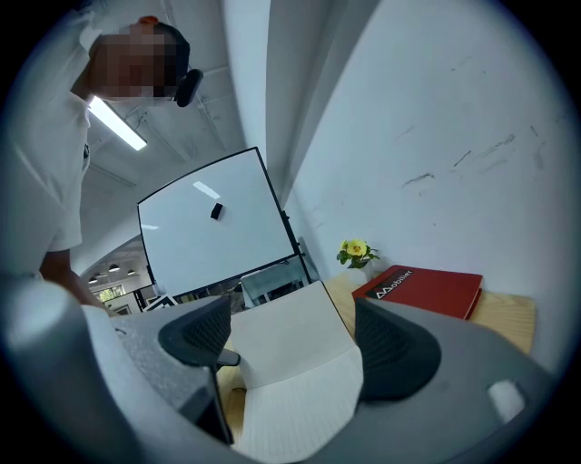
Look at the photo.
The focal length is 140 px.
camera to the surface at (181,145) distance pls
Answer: 76.5 inches
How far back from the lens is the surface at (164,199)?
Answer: 34.4 inches
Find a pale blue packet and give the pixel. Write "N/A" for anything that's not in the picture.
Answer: N/A
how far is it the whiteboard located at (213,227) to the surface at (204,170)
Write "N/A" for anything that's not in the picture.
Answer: 18.3 inches
